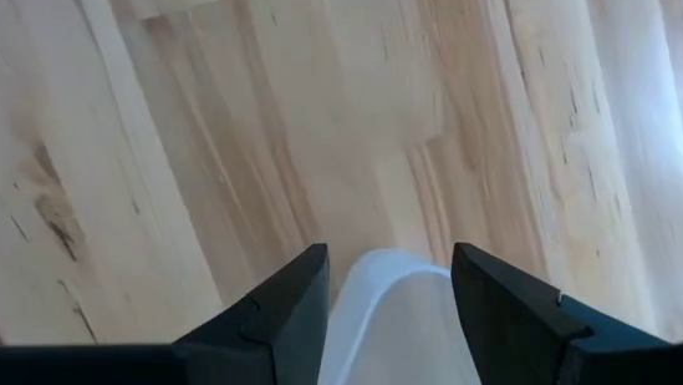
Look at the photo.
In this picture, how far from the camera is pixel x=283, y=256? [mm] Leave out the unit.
194
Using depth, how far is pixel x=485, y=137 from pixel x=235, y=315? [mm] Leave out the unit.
171
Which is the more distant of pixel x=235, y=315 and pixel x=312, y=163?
pixel x=312, y=163
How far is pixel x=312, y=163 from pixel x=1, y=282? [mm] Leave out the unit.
142
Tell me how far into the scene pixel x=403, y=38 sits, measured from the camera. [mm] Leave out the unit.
192
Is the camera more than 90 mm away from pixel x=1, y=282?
yes
